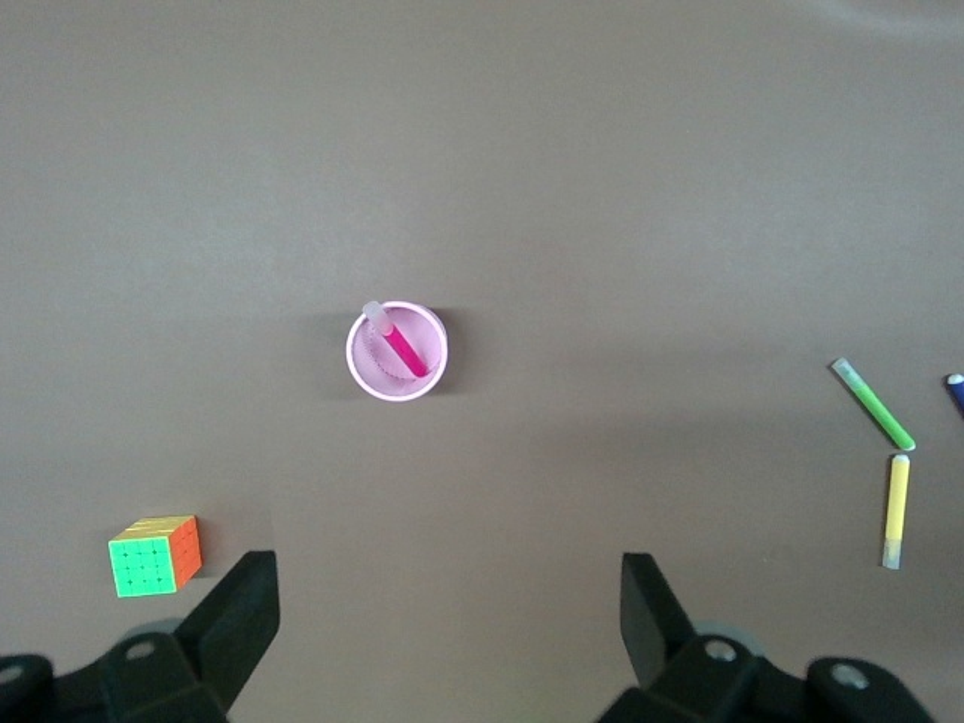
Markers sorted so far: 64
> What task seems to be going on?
Putting markers in a cup
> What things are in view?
There is a cup, several markers, a puzzle cube and the gripper's black fingers on or above a plain surface.
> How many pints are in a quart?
There are two pints in a quart.
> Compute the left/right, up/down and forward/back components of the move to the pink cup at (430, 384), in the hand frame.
left by 4.1 cm; up by 1.5 cm; forward by 36.5 cm
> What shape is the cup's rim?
The cup's rim is round.
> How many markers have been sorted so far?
So far, 64 markers have been sorted.
